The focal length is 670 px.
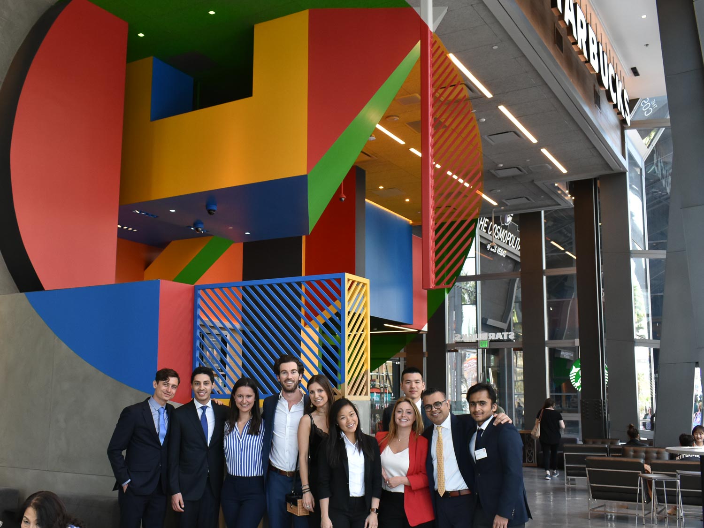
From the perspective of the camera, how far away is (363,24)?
8.30 m

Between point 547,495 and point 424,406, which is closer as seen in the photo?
point 424,406

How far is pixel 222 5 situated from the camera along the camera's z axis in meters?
8.51

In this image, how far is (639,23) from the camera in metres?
11.7

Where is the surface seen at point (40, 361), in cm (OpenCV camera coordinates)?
(-312, 98, 669)

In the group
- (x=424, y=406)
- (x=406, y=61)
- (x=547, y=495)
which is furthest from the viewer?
(x=547, y=495)

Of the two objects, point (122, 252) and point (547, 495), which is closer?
point (547, 495)

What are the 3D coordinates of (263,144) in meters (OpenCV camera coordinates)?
(-1.13, -1.52, 8.52)

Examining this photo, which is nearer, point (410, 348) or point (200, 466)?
point (200, 466)

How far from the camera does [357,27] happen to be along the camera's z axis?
830 centimetres

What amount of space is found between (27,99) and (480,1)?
5355 mm

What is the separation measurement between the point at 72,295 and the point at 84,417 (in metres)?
1.27

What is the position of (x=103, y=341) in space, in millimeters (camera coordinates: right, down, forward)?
(-2372, 744, 6387)

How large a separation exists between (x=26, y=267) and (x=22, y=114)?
172 centimetres

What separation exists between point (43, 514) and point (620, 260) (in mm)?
13499

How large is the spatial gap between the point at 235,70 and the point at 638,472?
26.1 feet

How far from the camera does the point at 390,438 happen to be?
4.11 meters

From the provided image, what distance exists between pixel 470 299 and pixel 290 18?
12087mm

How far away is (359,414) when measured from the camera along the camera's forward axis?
19.9 ft

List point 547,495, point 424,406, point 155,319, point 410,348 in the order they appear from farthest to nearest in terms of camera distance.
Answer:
1. point 410,348
2. point 547,495
3. point 155,319
4. point 424,406

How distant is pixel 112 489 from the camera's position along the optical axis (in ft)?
17.7

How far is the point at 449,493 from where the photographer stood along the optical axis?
153 inches

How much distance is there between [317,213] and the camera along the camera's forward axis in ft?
30.7
